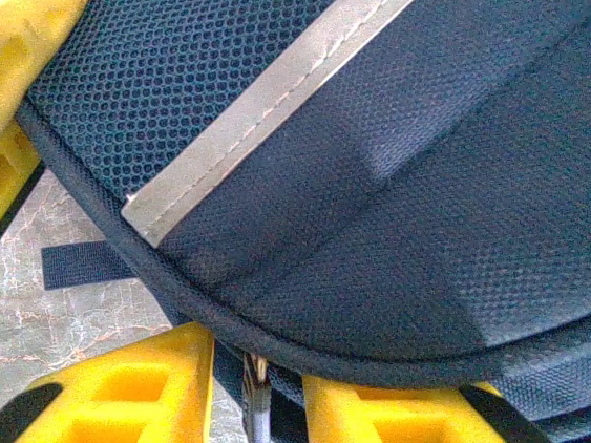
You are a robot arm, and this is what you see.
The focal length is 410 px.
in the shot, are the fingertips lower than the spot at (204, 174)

yes

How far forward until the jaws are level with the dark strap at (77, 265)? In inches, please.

5.8 in

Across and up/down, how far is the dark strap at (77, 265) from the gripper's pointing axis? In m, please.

0.118 m to the left and 0.088 m down

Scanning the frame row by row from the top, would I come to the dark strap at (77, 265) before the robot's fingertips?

yes

